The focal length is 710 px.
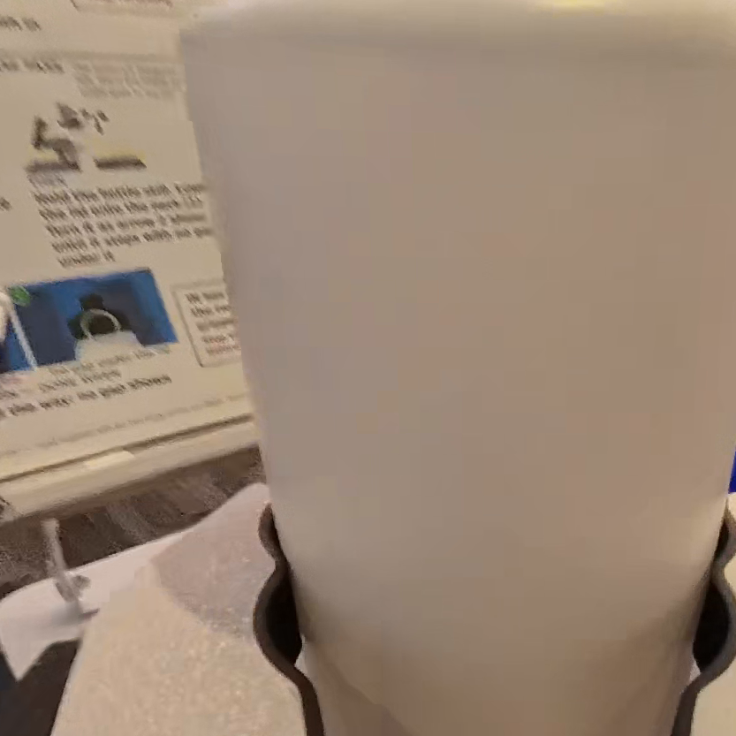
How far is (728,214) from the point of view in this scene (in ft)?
0.231

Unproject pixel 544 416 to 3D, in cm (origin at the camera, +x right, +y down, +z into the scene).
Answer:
(1.9, 0.6, 7.3)

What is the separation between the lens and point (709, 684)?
71 mm

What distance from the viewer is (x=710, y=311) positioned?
0.240ft

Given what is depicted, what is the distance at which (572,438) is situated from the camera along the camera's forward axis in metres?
0.073

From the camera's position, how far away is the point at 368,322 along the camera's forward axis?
7.5 centimetres

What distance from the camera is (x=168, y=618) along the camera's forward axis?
0.305 feet

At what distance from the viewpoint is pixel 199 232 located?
16.05 inches

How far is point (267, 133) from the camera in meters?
0.075

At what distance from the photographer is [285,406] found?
0.284ft
